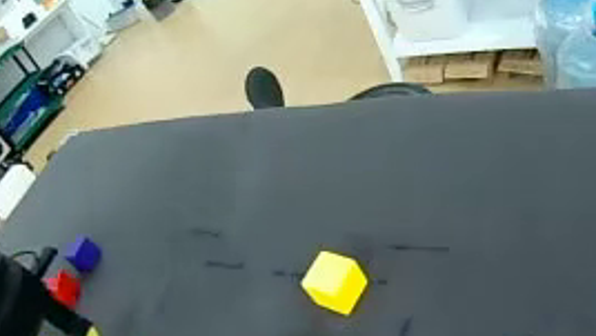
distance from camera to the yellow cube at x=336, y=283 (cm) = 31
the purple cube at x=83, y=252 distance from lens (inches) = 19
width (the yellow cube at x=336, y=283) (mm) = 41
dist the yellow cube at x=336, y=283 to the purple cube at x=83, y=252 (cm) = 34
